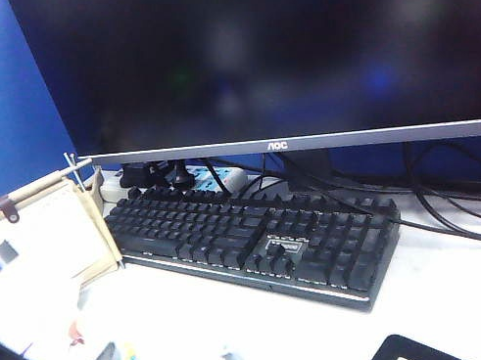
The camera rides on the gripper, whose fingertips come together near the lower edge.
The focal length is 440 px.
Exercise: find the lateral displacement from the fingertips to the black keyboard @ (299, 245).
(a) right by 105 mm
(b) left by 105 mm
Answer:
a
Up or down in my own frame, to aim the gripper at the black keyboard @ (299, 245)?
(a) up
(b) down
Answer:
b
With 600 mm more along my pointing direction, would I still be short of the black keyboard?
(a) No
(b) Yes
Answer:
a
